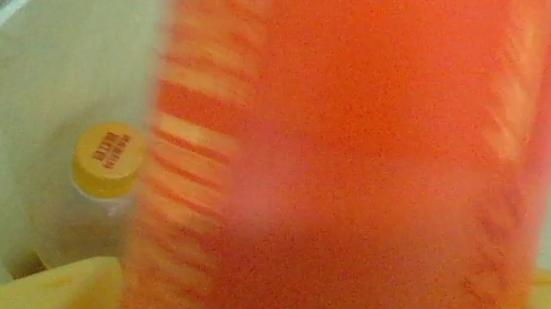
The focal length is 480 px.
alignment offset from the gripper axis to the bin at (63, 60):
Left: 71 mm, up: 18 mm
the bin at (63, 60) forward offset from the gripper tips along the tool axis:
72 mm
